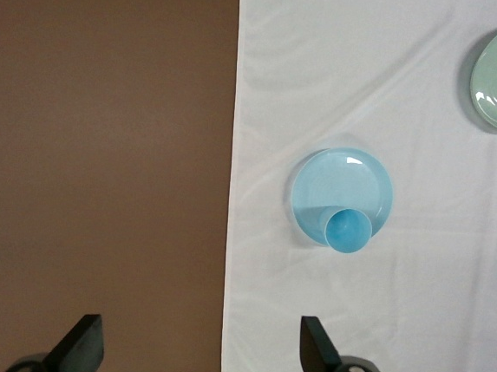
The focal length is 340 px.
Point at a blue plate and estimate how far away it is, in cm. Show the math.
Position in the image: (345, 178)
Edges: (292, 203), (391, 184)
Apparent span = √((391 − 292)² + (203 − 184)²) = 101 px
Real span ≈ 18.6 cm
Distance = focal length × real span / apparent span = 340 × 18.6 / 101 = 62.6 cm
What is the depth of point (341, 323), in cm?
66.3
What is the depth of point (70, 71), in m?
0.613
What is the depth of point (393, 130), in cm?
61.1
